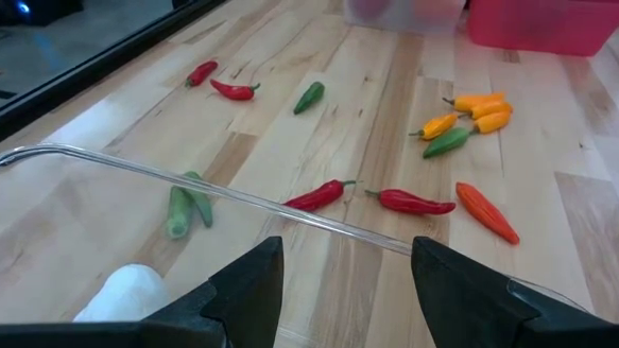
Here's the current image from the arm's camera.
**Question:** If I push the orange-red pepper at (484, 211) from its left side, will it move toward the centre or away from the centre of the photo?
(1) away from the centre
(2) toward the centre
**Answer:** (1)

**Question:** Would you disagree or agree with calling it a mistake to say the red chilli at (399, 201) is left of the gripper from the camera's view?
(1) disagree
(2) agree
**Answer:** (2)

